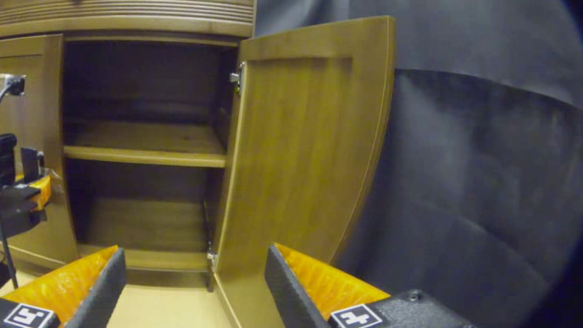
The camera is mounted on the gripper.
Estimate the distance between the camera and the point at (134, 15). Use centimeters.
about 28.7 cm
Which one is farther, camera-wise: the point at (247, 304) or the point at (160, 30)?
the point at (247, 304)
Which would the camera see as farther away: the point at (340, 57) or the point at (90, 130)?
the point at (90, 130)
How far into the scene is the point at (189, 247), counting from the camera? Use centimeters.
about 59.3 cm
